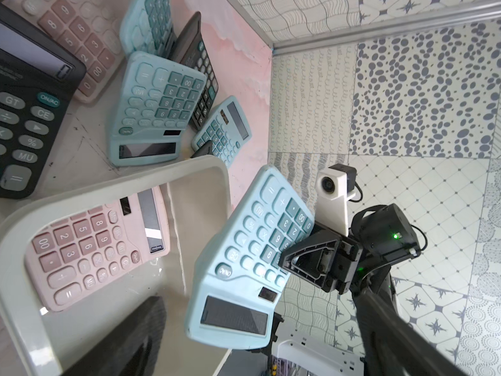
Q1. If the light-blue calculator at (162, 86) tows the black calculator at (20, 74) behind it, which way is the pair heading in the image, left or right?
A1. right

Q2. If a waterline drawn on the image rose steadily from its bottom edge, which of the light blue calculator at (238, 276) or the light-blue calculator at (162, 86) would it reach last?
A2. the light-blue calculator

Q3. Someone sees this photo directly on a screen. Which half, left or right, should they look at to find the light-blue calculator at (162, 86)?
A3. left

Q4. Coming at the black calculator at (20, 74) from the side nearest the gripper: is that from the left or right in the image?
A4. right

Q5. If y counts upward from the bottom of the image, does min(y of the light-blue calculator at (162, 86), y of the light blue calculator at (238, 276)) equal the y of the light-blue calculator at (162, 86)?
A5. no

